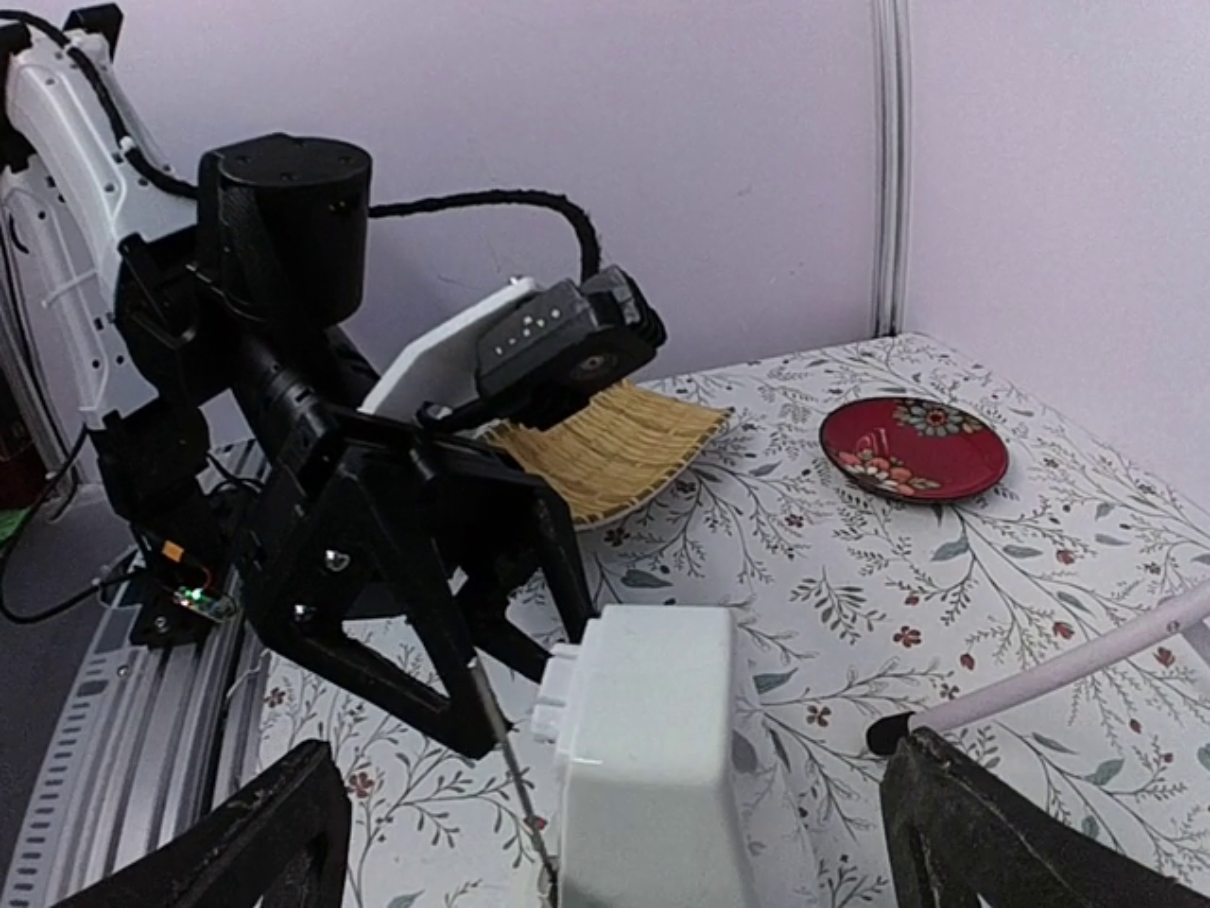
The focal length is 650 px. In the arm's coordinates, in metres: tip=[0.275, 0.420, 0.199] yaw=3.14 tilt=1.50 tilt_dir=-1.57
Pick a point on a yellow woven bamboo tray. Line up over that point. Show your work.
Yellow woven bamboo tray: at (607, 458)
Spot straight below the gripper: (616, 779)
Gap right in the picture ≈ -0.015 m
Gap up in the picture ≈ 0.396 m
Picture right, in the arm's axes = (cos(yaw), sin(yaw)) = (cos(3.14), sin(3.14)) = (-1.000, 0.002)
Picture up, in the arm's axes = (-sin(yaw), cos(yaw)) = (-0.002, -1.000)
Move = gap right * picture right + gap up * picture up = -0.015 * (-1.000, 0.002) + 0.396 * (-0.002, -1.000) = (0.014, -0.396) m
New position = tip + move = (0.275, 0.420) + (0.014, -0.396) = (0.289, 0.024) m
Distance to move = sqrt(0.014^2 + (-0.396)^2) = 0.396 m
Lined up already (within 0.02 m)? 0.396 >= 0.02, so no
